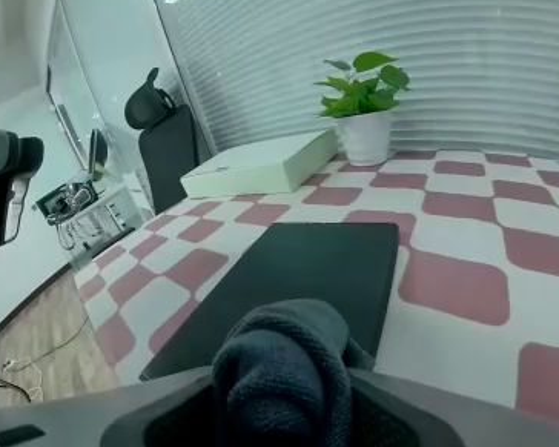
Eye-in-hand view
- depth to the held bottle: not found
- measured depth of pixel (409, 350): 4.7 inches
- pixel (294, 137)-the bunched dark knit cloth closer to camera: the bunched dark knit cloth
